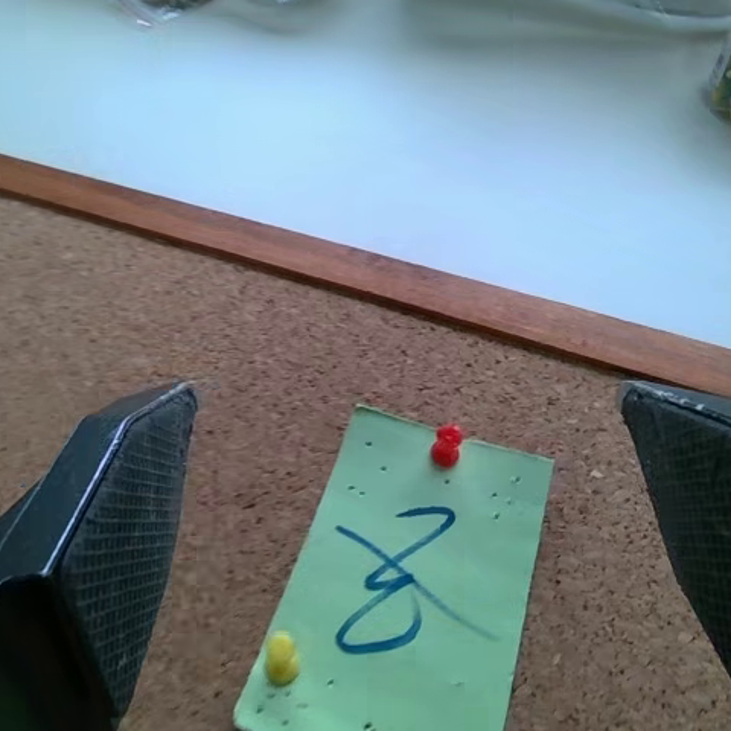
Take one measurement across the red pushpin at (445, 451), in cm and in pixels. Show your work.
Actual size ≈ 1.2 cm
Edges: (443, 468), (451, 423)
Size in the image = √((451 - 443)² + (468 - 423)²) = 46 px
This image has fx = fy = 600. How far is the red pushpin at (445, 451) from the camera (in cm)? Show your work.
Distance from the camera = focal length · actual size / size in the image = 600 · 1.2 / 46 = 15.7 cm
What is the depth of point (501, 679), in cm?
12.5
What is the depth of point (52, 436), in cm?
16.5
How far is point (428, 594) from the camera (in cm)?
13.6
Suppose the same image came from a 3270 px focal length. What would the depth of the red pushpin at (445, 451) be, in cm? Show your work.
Distance from the camera = focal length · actual size / size in the image = 3270 · 1.2 / 46 = 85.3 cm
